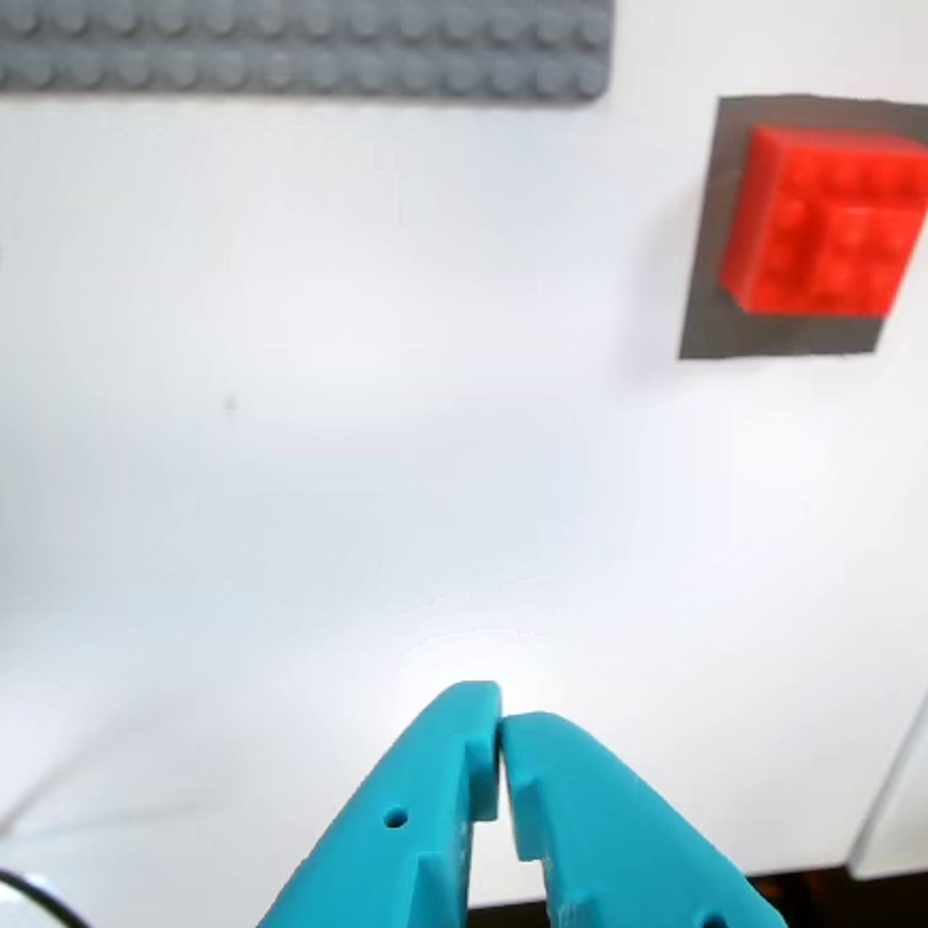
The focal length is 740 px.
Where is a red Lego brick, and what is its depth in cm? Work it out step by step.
Pixel: (833, 203)
Endpoints: (738, 205), (913, 245)
Apparent size = sqrt((913 - 738)^2 + (245 - 205)^2) = 180 px
Actual size: about 3.4 cm
Depth = focal length * actual size / apparent size = 740 * 3.4 / 180 = 14.0 cm
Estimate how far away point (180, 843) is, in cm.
25.4
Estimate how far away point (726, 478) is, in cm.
19.6
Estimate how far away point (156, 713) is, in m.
0.217
